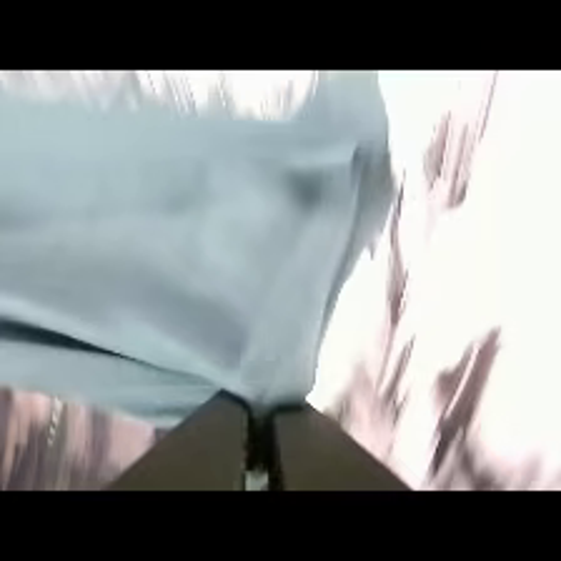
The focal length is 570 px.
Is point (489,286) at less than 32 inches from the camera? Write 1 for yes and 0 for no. 1
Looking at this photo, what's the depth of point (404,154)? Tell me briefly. The z-distance from the camera to point (404,154) is 15.1 inches.
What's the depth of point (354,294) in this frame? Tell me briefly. In camera coordinates, point (354,294) has a depth of 16.2 inches.
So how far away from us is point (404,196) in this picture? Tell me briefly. The picture puts point (404,196) at a depth of 15.3 inches.
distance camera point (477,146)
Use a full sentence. Relative to the camera, point (477,146) sits at a depth of 14.5 inches.
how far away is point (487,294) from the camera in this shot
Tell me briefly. The depth of point (487,294) is 14.9 inches.
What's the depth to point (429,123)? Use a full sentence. From where the picture was taken, point (429,123) is about 14.8 inches away.
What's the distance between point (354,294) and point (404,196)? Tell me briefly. The 3D distance between point (354,294) and point (404,196) comes to 3.0 inches.
